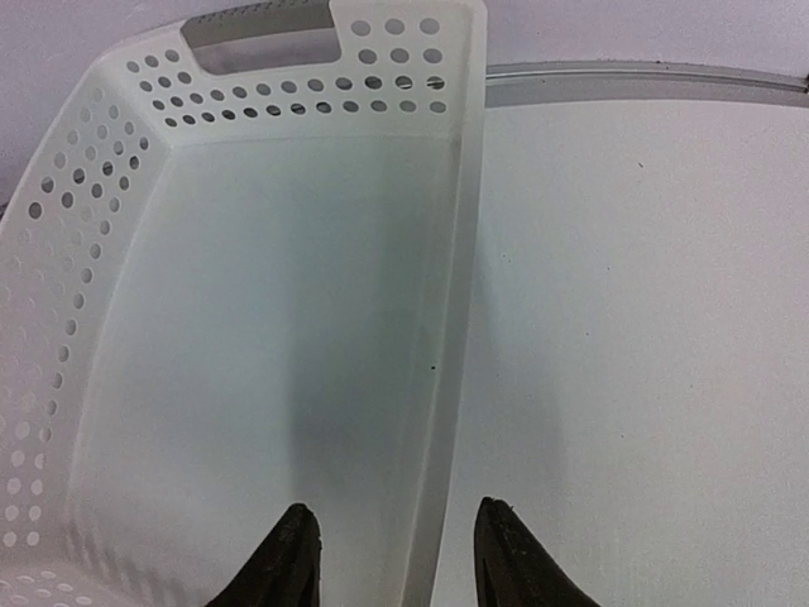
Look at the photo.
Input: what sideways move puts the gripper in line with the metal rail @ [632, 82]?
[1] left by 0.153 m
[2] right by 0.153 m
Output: [2]
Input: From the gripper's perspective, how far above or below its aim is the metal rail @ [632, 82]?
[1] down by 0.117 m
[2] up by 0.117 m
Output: [2]
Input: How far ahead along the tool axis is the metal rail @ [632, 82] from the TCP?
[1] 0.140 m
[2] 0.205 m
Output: [2]
